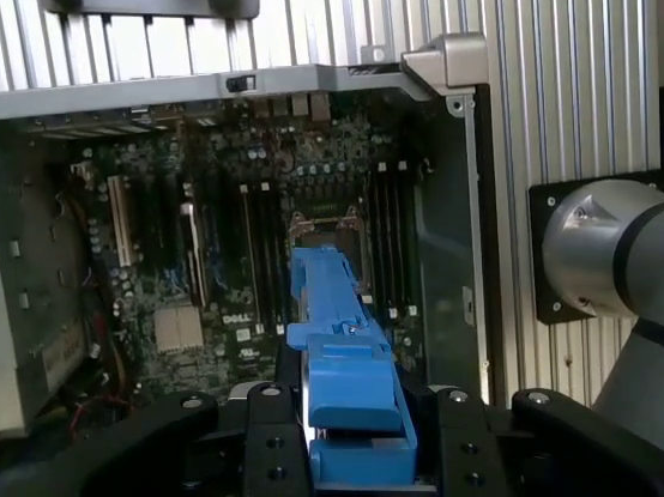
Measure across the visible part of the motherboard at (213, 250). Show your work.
Physical size ≈ 32.1 cm
Edges: (94, 268), (414, 220)
Size in the image = √((414 − 94)² + (268 − 220)²) = 324 px
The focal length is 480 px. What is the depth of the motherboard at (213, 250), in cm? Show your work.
Distance from the camera = focal length × physical size ÷ size in the image = 480 × 32.1 ÷ 324 = 47.6 cm
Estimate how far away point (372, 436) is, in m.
0.111
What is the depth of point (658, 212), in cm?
42.8
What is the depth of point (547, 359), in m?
0.553
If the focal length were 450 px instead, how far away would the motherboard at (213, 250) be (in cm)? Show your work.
Distance from the camera = focal length × physical size ÷ size in the image = 450 × 32.1 ÷ 324 = 44.6 cm
